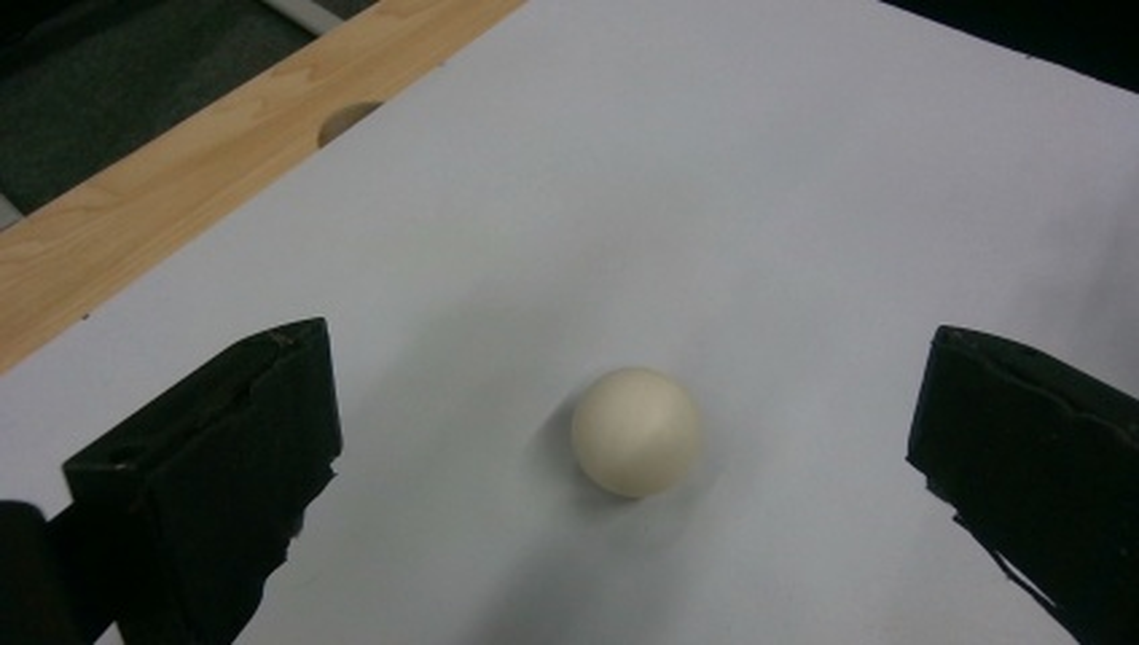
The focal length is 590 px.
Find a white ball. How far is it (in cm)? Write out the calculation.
Location: (638, 444)
Edges: (573, 432), (699, 432)
Size in the image = 699 − 573 = 126 px
Physical size ≈ 3.8 cm
Depth = focal length × physical size ÷ size in the image = 590 × 3.8 ÷ 126 = 17.8 cm
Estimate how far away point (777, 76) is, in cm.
30.8
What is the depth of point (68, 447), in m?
0.20
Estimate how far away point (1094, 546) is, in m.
0.06
